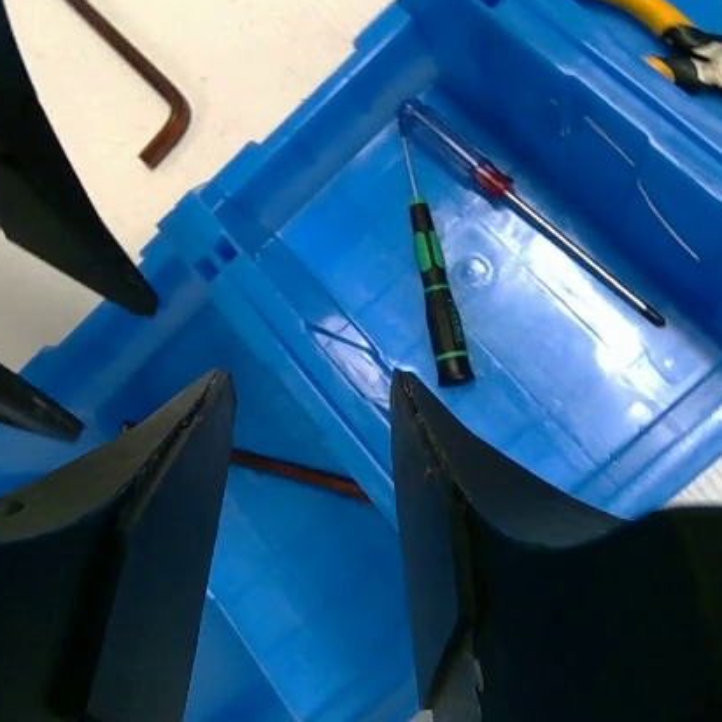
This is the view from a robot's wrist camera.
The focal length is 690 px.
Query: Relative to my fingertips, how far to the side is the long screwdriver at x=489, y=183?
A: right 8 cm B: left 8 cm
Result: A
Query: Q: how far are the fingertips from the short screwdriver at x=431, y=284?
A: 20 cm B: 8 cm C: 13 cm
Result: A
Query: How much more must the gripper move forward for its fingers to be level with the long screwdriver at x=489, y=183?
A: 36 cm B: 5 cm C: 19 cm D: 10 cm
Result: C
